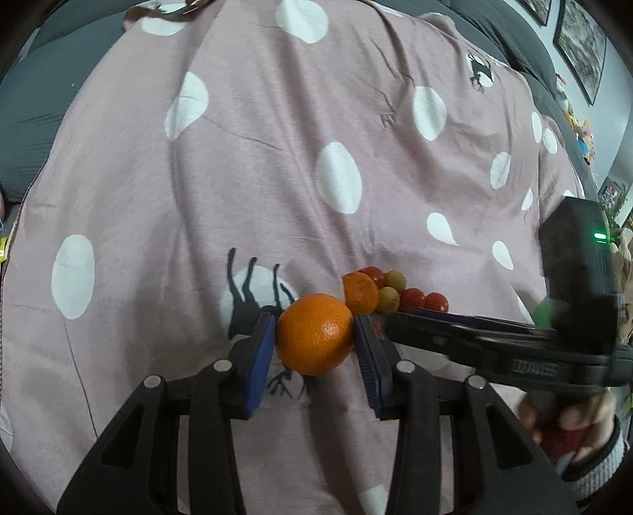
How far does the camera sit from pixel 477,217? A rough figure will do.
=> 36 cm
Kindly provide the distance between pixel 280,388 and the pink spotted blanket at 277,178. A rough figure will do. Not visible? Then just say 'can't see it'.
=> 16 cm
